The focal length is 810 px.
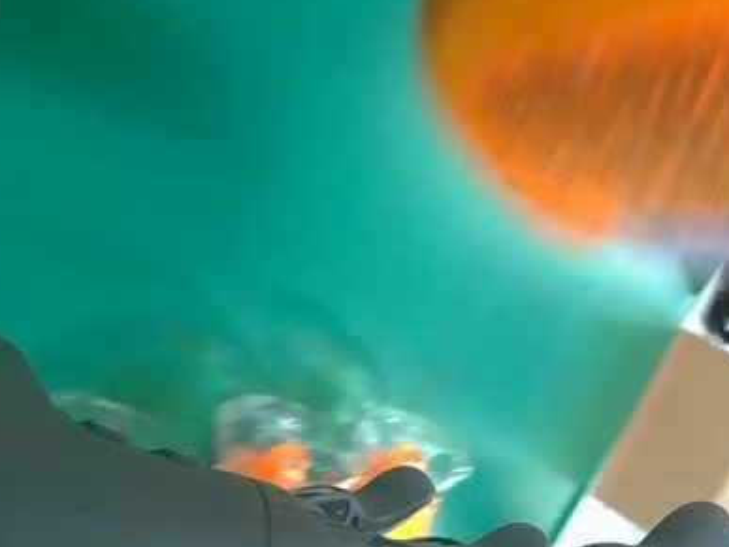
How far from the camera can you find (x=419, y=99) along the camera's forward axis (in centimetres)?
34.3

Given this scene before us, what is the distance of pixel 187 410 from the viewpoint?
1.069 feet

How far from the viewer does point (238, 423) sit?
34.7 cm

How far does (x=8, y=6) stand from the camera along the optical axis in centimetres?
22.5

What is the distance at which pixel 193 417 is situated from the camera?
1.082ft

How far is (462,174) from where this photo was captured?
1.272 feet

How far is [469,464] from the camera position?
1.766ft
